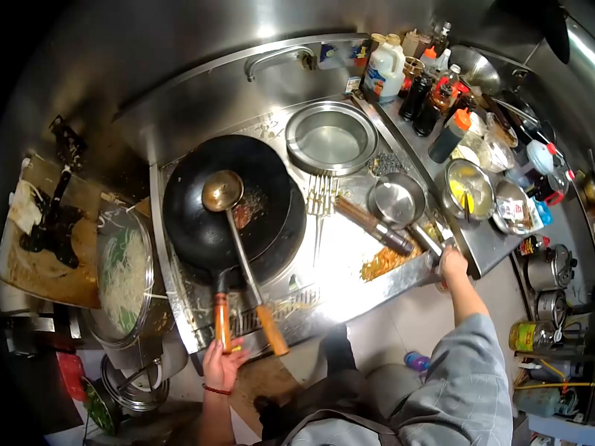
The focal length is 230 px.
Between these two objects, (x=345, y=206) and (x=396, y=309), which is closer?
(x=345, y=206)

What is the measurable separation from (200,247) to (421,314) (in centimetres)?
147.1

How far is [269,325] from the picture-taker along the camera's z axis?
42.2cm

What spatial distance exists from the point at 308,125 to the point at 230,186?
18.91 inches

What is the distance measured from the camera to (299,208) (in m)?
0.64

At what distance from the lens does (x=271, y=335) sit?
413 mm

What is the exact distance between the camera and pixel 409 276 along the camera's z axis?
1.869 feet

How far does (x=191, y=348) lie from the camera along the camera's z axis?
558 millimetres

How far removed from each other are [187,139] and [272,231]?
0.60 meters

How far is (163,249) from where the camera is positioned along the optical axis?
2.140 feet

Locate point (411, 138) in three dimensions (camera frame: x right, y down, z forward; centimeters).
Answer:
(39.2, -30.5, 69.7)

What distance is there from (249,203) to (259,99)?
51.8cm

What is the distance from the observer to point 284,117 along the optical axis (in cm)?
89.1

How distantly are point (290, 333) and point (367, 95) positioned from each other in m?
0.89

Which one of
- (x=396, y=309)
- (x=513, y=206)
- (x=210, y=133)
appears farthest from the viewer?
(x=396, y=309)

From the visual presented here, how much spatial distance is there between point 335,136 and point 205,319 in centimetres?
75.4

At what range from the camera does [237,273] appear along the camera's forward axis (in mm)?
570

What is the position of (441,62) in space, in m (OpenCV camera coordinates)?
(0.574, -0.706, 0.654)

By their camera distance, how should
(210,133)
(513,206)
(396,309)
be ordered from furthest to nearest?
(396,309) → (210,133) → (513,206)

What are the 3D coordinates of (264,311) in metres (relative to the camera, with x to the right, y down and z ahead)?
(-0.071, 0.177, 0.439)

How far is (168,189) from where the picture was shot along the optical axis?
1.914 feet

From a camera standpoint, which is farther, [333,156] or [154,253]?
[333,156]
